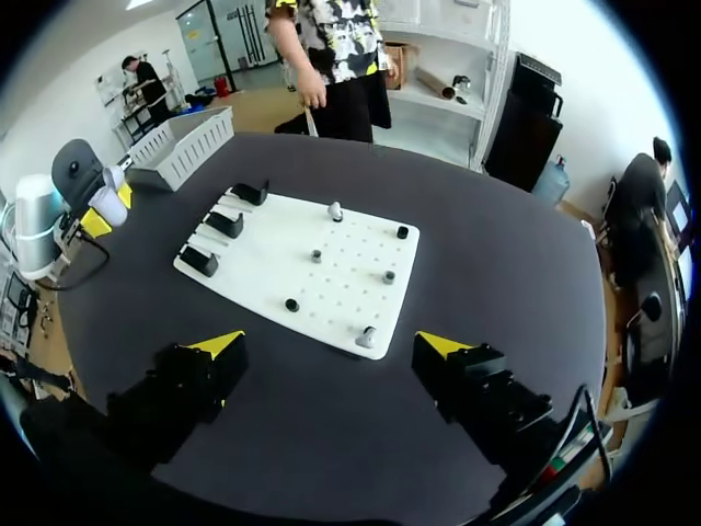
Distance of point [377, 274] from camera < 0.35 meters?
Yes
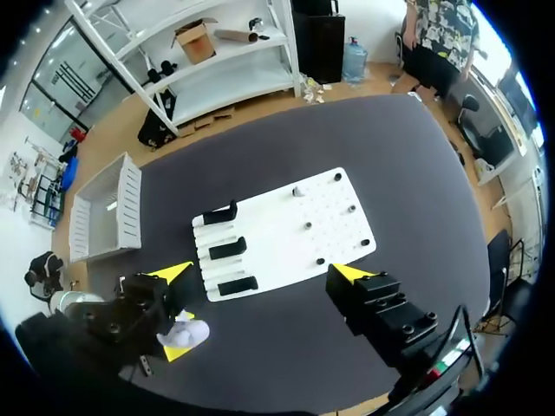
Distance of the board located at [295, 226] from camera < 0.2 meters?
No
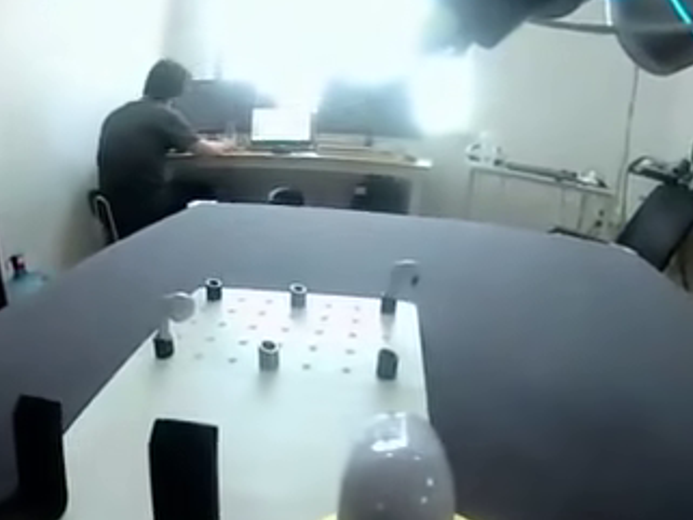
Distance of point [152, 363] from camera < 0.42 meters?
Yes
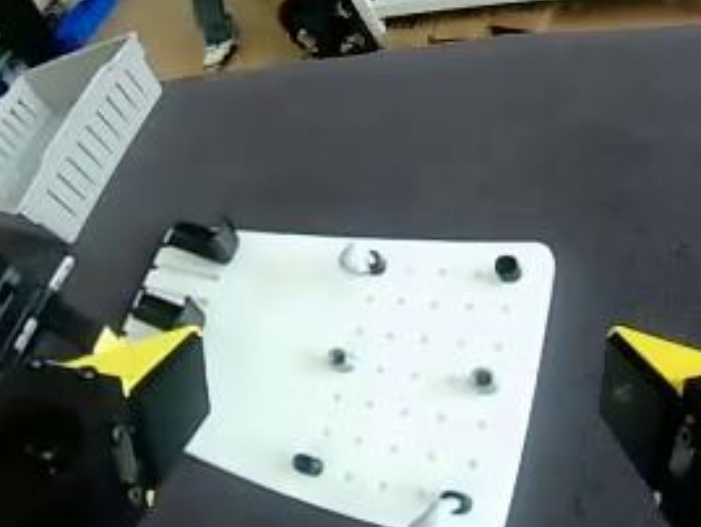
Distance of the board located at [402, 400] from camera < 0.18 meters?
No
